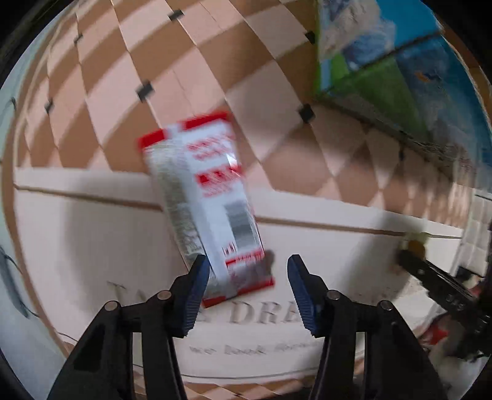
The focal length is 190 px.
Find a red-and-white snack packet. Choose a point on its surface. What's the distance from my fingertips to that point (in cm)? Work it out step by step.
Where the fingertips would meet: at (248, 257), depth ≈ 13.1 cm
Red-and-white snack packet: at (209, 203), depth ≈ 10.4 cm
Ahead = object depth - fingertip depth = 10.4 - 13.1 = -2.7 cm
Right of the fingertips ≈ -2.1 cm
Down from the fingertips ≈ -3.7 cm
Straight-line distance = √(ahead² + right² + down²) = √((-2.7)² + (-2.1)² + (-3.7)²) = 5.0 cm
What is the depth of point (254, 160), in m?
0.101
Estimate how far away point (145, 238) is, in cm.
10.2
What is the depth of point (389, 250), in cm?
14.3
